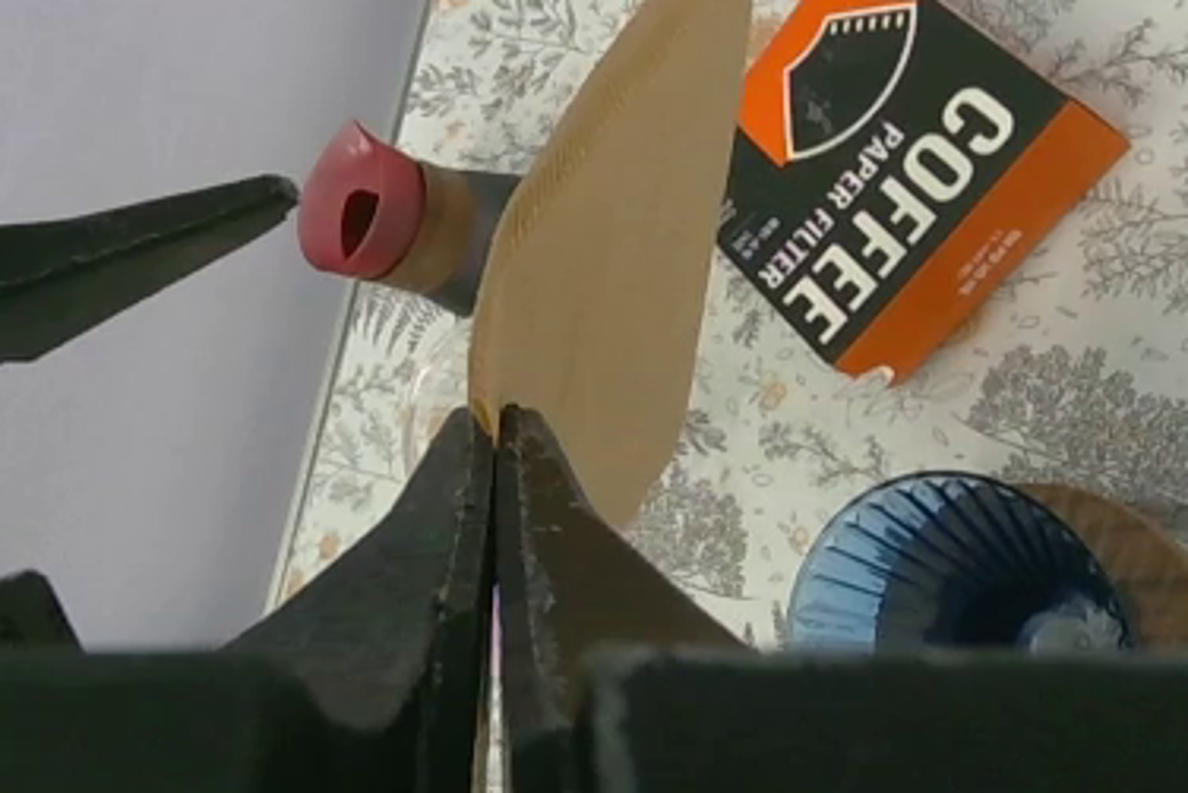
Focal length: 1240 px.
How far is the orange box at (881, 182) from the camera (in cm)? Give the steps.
True size ≈ 12.8 cm
Opposite edges: (782, 314), (990, 39)
Size in pixels = √((990 − 782)² + (314 − 39)²) = 345 px
Depth = focal length × true size / size in pixels = 1240 × 12.8 / 345 = 46.0 cm
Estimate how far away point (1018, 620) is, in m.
0.371
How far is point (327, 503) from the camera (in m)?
0.796
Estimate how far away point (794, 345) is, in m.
0.557
